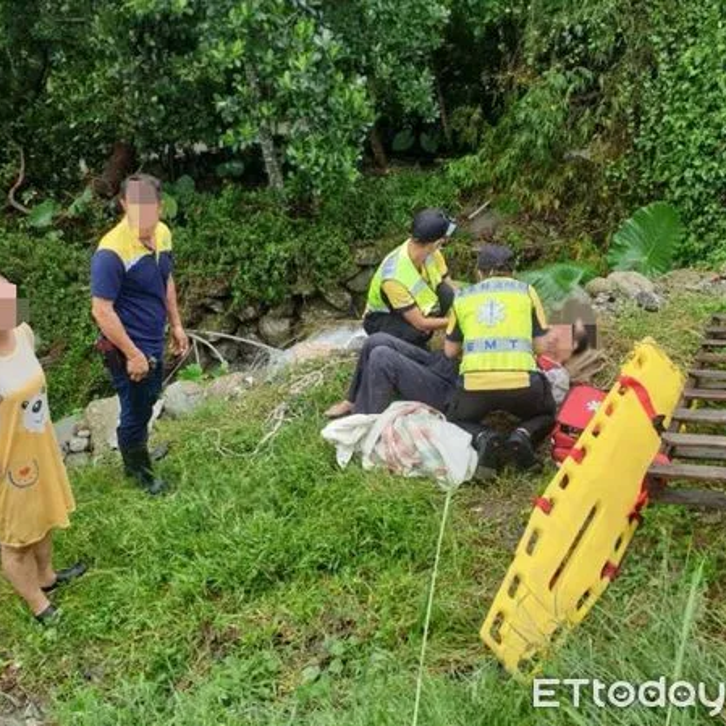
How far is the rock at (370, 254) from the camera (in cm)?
752.3
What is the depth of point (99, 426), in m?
5.234
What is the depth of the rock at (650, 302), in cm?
525.8
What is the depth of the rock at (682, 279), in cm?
569.9
